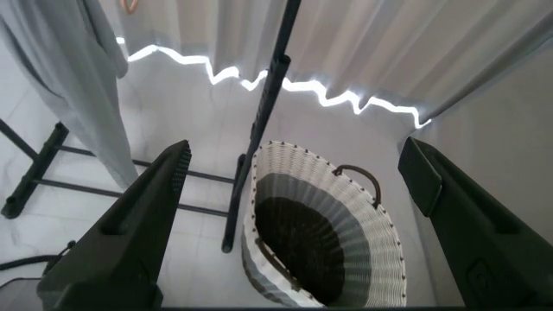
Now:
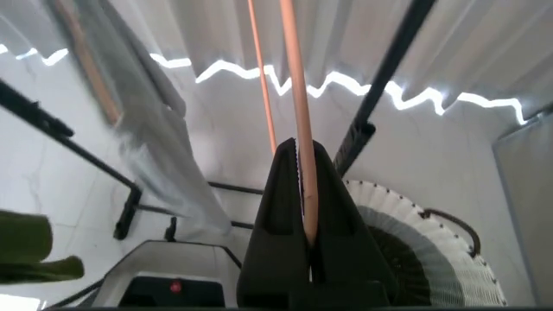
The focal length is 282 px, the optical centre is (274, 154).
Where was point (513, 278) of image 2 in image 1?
[412, 255]
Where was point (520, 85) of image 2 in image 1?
[417, 95]
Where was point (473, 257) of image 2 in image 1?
[375, 208]
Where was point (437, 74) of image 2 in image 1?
[354, 78]
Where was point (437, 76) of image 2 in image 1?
[354, 80]
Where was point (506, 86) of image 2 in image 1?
[406, 93]
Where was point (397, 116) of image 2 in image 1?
[321, 112]
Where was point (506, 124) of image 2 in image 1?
[407, 128]
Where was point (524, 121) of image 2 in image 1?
[420, 125]
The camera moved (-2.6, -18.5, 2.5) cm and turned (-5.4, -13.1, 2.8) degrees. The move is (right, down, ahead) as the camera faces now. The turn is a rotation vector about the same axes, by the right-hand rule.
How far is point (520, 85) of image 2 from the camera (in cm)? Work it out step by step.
Match in image 1: (417, 95)
Lens distortion: small
With the camera's turn undone = (417, 95) rotated by (5.4, 13.1, -2.8) degrees = (512, 44)
Parallax in y = 44 - 85 = -41 px
Pixels from centre = 44 - 154 = -110 px
Depth = (focal length · move down - pixels from centre · move ahead) / parallax = (282 · (-18.5) - (-110) · 2.5) / (-41) = (-5217 - (-275)) / (-41) = -4942 / (-41) = 120.5 cm
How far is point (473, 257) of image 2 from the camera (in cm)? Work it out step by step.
Match in image 1: (375, 208)
Lens distortion: small
With the camera's turn undone = (375, 208) rotated by (5.4, 13.1, -2.8) degrees = (456, 178)
Parallax in y = 178 - 257 = -79 px
Pixels from centre = 178 - 154 = 24 px
Depth = (focal length · move down - pixels from centre · move ahead) / parallax = (282 · (-18.5) - 24 · 2.5) / (-79) = (-5217 - 60) / (-79) = -5277 / (-79) = 66.8 cm
